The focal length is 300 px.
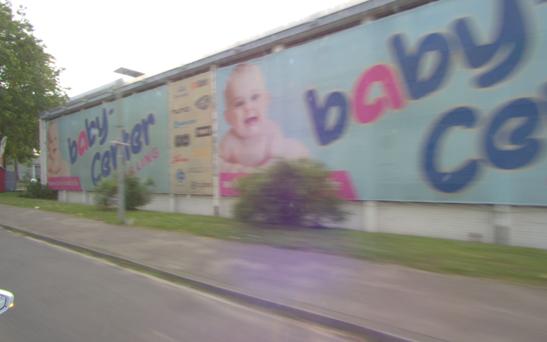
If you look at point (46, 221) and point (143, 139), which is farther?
point (143, 139)

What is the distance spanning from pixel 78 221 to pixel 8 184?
28868mm

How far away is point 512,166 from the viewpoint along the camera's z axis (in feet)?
26.4

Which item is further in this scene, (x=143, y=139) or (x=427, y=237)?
(x=143, y=139)

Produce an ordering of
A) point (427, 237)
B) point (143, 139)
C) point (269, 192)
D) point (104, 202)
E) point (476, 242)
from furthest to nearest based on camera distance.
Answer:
point (143, 139) > point (104, 202) > point (427, 237) > point (476, 242) > point (269, 192)

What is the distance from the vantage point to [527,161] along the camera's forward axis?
788 cm

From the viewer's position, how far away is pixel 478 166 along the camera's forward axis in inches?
335

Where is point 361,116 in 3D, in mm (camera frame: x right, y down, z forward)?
(3103, -1846, 10602)

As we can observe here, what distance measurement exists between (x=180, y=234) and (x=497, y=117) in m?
9.08

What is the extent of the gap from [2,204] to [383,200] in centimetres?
1973

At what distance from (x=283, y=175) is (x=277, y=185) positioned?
777 millimetres

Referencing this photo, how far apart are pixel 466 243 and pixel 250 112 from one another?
956 centimetres

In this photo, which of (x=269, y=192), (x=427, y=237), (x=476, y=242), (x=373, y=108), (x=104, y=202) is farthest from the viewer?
(x=104, y=202)

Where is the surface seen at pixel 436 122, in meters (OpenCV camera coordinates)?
(4.99, -1.42, 9.16)

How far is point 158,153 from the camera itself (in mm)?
18004

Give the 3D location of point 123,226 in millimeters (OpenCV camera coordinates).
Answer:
(-4498, 1590, 9161)

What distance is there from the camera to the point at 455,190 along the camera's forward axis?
29.0 feet

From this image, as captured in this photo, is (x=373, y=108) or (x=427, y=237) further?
(x=373, y=108)

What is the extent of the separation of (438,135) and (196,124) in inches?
450

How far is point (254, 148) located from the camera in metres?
13.6

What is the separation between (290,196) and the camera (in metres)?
8.25

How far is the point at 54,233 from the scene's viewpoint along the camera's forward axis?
27.3 ft

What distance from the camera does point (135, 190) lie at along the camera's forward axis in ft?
44.8
